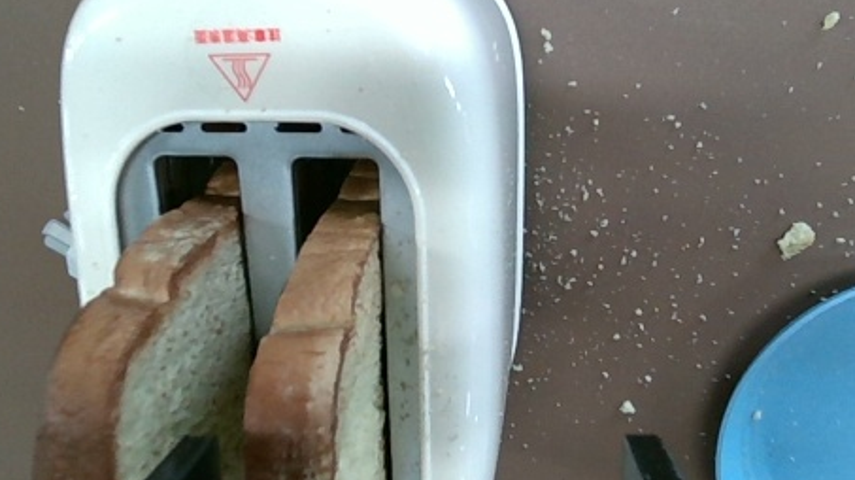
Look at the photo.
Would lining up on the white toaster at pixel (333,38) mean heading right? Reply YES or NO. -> NO
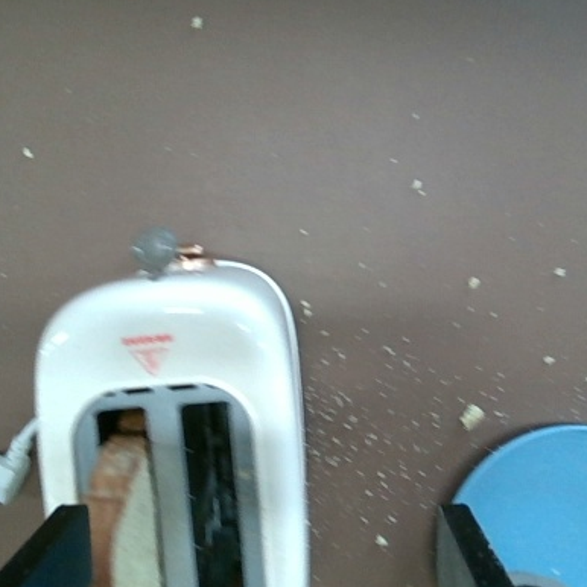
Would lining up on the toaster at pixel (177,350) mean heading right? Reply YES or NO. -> NO
